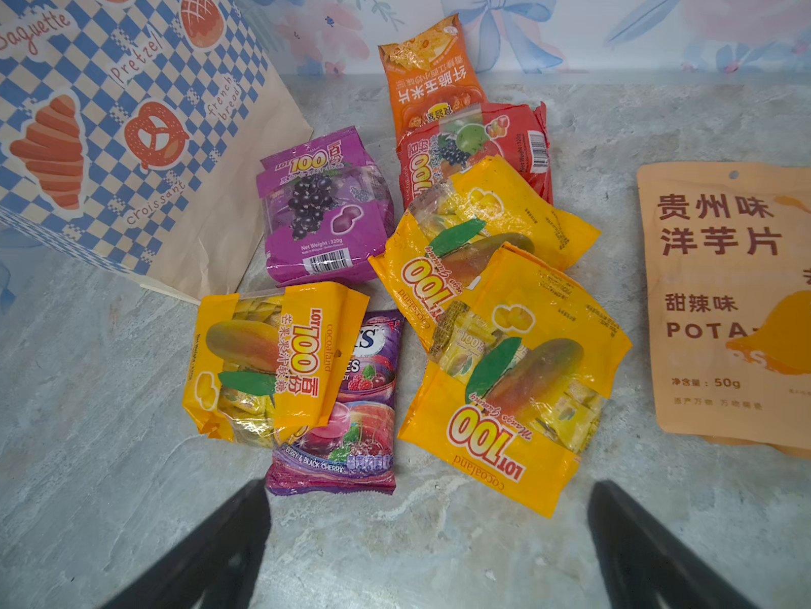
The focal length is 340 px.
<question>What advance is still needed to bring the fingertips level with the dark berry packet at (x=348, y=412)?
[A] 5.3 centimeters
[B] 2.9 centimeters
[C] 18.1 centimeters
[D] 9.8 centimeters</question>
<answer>[C] 18.1 centimeters</answer>
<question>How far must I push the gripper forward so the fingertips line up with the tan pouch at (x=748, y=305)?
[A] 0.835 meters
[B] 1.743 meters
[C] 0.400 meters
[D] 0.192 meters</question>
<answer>[D] 0.192 meters</answer>
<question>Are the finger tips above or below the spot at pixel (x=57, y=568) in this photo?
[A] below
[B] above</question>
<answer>[B] above</answer>
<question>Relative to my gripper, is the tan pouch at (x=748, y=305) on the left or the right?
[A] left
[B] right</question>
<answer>[B] right</answer>
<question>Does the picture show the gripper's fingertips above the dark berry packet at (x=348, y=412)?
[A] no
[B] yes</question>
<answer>[A] no</answer>
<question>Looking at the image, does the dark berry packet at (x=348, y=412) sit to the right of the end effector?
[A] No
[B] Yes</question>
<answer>[A] No</answer>
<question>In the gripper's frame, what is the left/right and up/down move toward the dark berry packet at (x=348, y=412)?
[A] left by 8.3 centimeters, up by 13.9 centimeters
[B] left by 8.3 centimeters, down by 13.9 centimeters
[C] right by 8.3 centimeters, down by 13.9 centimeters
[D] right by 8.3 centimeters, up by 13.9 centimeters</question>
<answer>[B] left by 8.3 centimeters, down by 13.9 centimeters</answer>
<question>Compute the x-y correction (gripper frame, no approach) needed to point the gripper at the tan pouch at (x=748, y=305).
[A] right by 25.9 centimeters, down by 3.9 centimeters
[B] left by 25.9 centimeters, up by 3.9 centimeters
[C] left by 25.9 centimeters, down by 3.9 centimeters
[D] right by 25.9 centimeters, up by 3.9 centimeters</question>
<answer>[A] right by 25.9 centimeters, down by 3.9 centimeters</answer>
